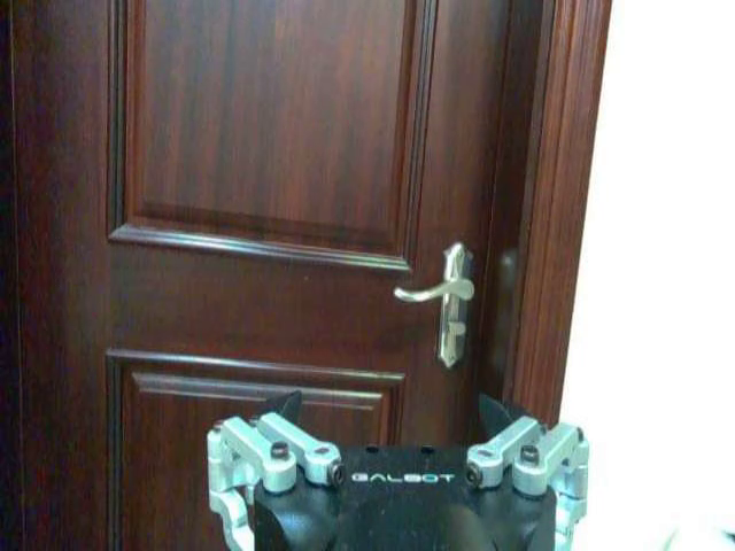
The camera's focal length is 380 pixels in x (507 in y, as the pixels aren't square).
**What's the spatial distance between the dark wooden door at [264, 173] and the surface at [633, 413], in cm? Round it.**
Approximately 58 cm.

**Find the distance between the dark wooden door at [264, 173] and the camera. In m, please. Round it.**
Approximately 0.54 m.

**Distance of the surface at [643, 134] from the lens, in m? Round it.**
Approximately 0.48 m.

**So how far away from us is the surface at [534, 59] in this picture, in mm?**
Approximately 479 mm.

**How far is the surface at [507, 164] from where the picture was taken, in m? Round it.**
Approximately 0.53 m.

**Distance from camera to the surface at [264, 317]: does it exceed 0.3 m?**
Yes.

